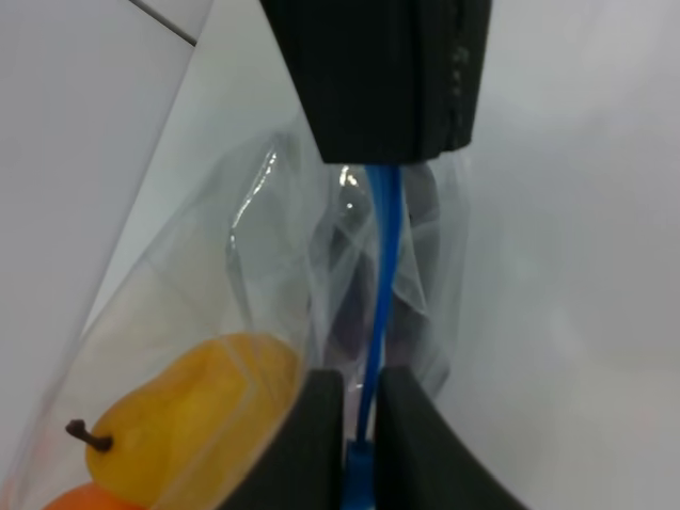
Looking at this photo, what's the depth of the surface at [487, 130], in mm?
257 mm

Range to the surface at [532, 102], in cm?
24.9 cm

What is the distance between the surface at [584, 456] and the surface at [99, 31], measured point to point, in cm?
33.9 cm

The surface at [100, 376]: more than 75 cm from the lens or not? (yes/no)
No

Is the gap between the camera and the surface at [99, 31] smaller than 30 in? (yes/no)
Yes

